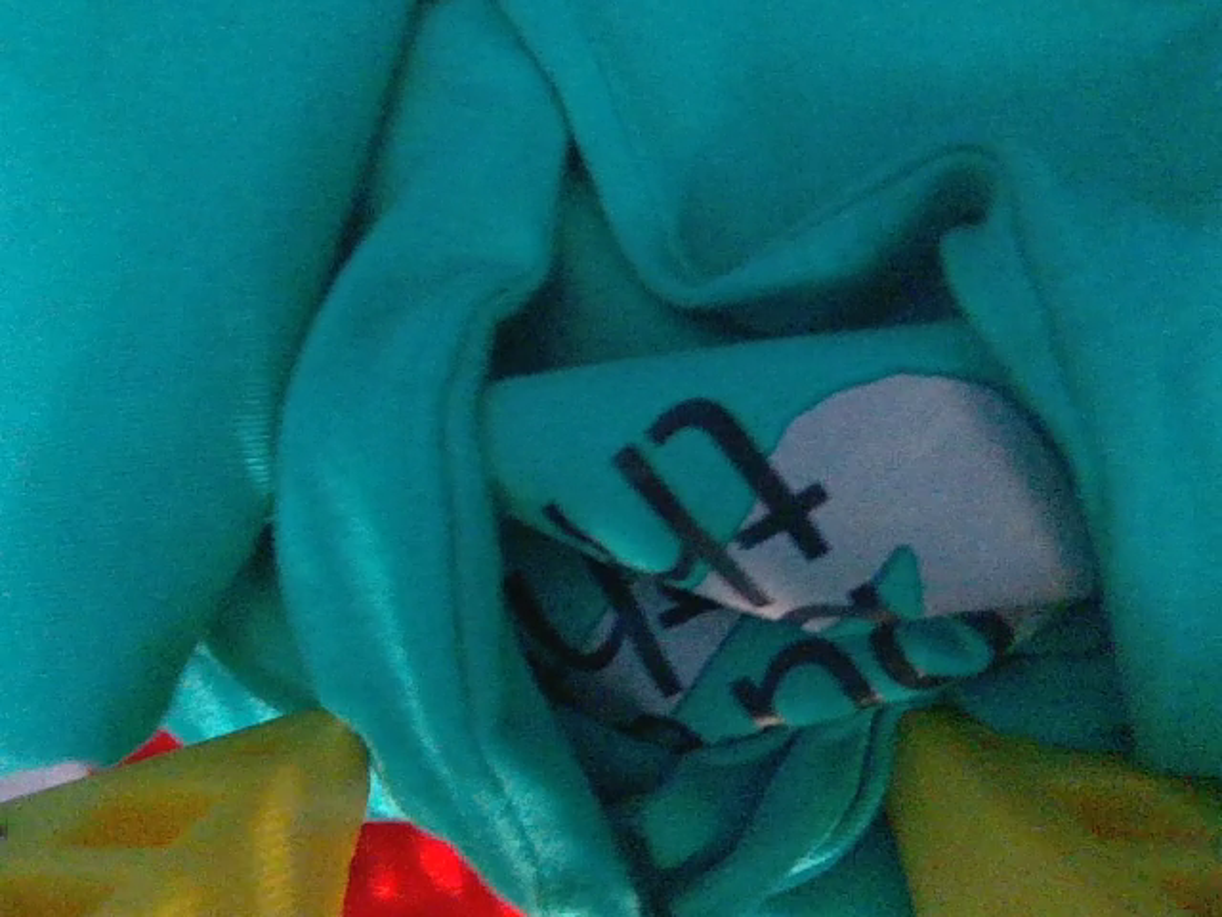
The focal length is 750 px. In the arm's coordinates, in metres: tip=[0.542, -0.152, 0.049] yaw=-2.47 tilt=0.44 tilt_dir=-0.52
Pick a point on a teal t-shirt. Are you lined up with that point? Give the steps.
Teal t-shirt: pixel (384, 383)
Where the gripper would land: (625, 744)
Offset right in the image ~ -0.018 m
Offset up in the image ~ 0.044 m
Image right, in the arm's axes = (cos(yaw), sin(yaw)) = (cos(-2.47), sin(-2.47)) = (-0.783, -0.622)
Image up, in the arm's axes = (-sin(yaw), cos(yaw)) = (0.622, -0.783)
Move = offset right * image right + offset up * image up = -0.018 * (-0.783, -0.622) + 0.044 * (0.622, -0.783) = (0.041, -0.023) m
Goal = tip + move = (0.542, -0.152) + (0.041, -0.023) = (0.583, -0.175) m
Distance to move = sqrt(0.041**2 + (-0.023)**2) = 0.047 m
Lined up (within 0.02 m)? 0.047 >= 0.02, so no
